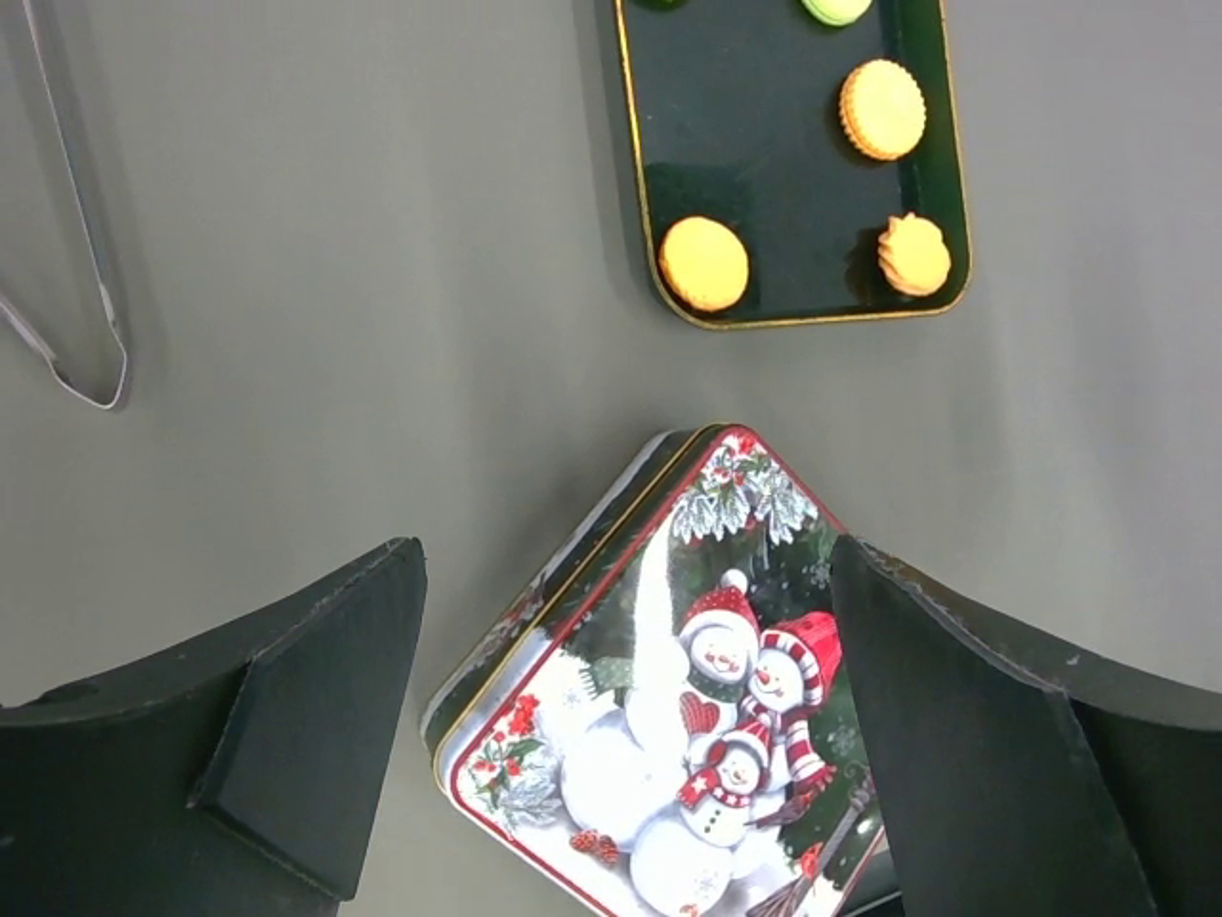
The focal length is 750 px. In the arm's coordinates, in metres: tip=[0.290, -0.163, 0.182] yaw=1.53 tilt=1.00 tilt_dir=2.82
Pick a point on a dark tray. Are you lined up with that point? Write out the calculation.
Dark tray: pixel (732, 81)
Going straight down, the gripper lands at: (470, 536)
Offset right in the picture: about 0.116 m
Offset up in the picture: about 0.211 m
Picture right, in the arm's axes = (cos(yaw), sin(yaw)) = (cos(1.53), sin(1.53)) = (0.041, 0.999)
Picture up, in the arm's axes = (-sin(yaw), cos(yaw)) = (-0.999, 0.041)
Move = offset right * picture right + offset up * picture up = 0.116 * (0.041, 0.999) + 0.211 * (-0.999, 0.041) = (-0.206, 0.125) m
Target = tip + move = (0.290, -0.163) + (-0.206, 0.125) = (0.084, -0.038) m
Distance to move = sqrt((-0.206)^2 + 0.125^2) = 0.241 m
Lined up (within 0.02 m)? 0.241 >= 0.02, so no
